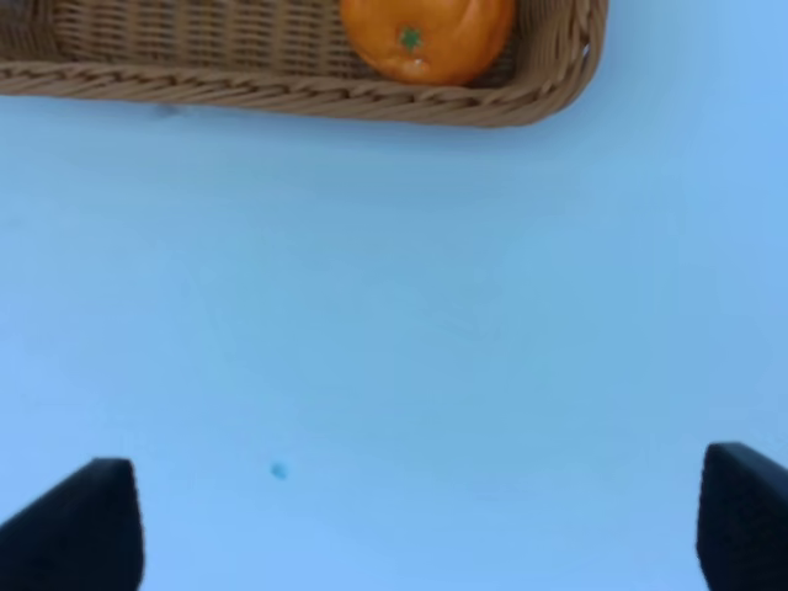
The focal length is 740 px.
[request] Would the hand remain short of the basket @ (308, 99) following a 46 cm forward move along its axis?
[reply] no
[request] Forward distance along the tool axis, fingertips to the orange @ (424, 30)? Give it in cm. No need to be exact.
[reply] approximately 25 cm
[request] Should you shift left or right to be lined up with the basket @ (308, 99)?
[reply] left
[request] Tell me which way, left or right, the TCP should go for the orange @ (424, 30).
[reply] right
